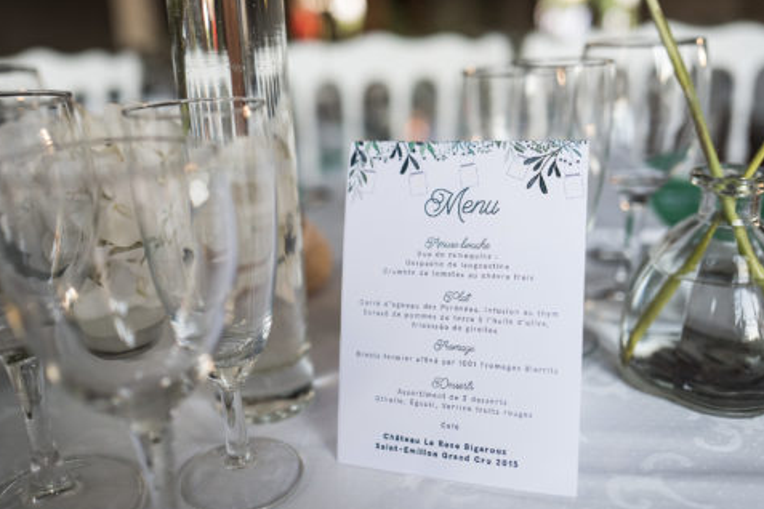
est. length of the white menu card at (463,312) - 6 inches
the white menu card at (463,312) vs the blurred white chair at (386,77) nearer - the white menu card
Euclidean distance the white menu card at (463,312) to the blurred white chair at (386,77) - 42 inches
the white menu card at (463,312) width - 4 inches
